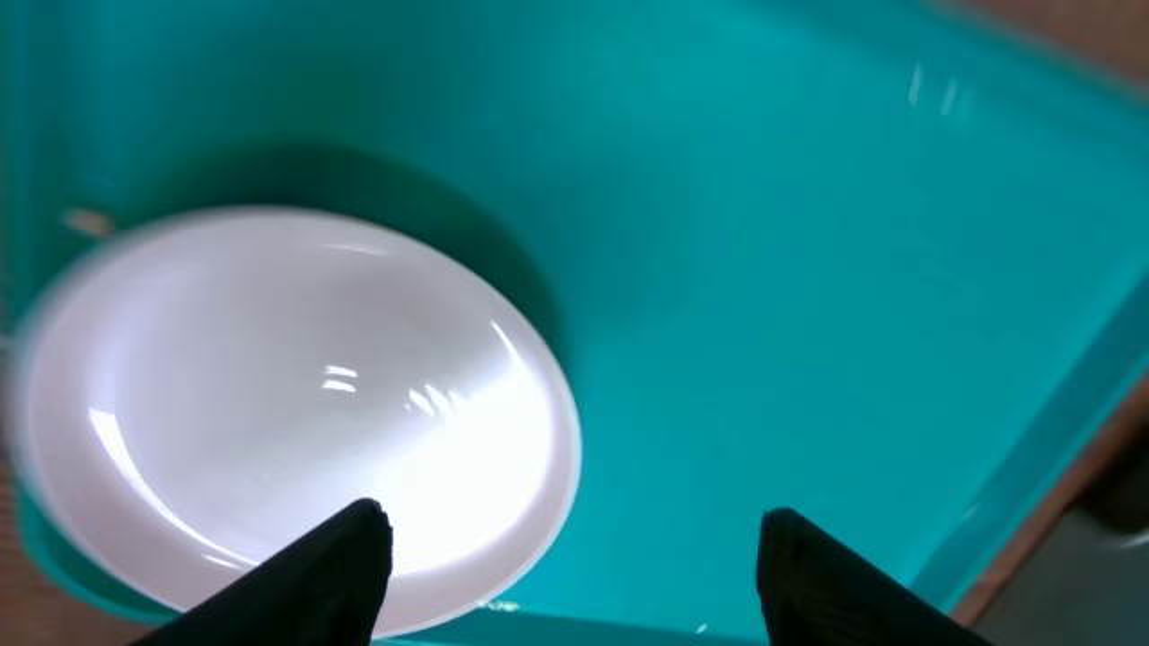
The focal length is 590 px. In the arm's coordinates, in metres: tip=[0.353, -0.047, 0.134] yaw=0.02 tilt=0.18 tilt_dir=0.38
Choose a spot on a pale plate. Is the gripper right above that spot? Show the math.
Pale plate: at (280, 368)
Where the gripper would land: (514, 275)
Error right in the picture ≈ -0.088 m
Error up in the picture ≈ -0.029 m
Picture right, in the arm's axes = (cos(yaw), sin(yaw)) = (cos(0.02), sin(0.02)) = (1.000, 0.020)
Picture up, in the arm's axes = (-sin(yaw), cos(yaw)) = (-0.020, 1.000)
Move = error right × picture right + error up × picture up = -0.088 × (1.000, 0.020) + (-0.029) × (-0.020, 1.000) = (-0.087, -0.031) m
Target = tip + move = (0.353, -0.047) + (-0.087, -0.031) = (0.266, -0.078) m
Length of the move = √((-0.087)² + (-0.031)²) = 0.092 m
Lined up (within 0.02 m)? 0.092 ≥ 0.02, so no
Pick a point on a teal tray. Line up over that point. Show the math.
Teal tray: at (796, 200)
Where the gripper would land: (514, 275)
Error right in the picture ≈ 0.111 m
Error up in the picture ≈ 0.027 m
Picture right, in the arm's axes = (cos(yaw), sin(yaw)) = (cos(0.02), sin(0.02)) = (1.000, 0.020)
Picture up, in the arm's axes = (-sin(yaw), cos(yaw)) = (-0.020, 1.000)
Move = error right × picture right + error up × picture up = 0.111 × (1.000, 0.020) + 0.027 × (-0.020, 1.000) = (0.110, 0.029) m
Target = tip + move = (0.353, -0.047) + (0.110, 0.029) = (0.463, -0.018) m
Length of the move = √(0.110² + 0.029²) = 0.114 m
Already lined up (within 0.02 m)? 0.114 ≥ 0.02, so no
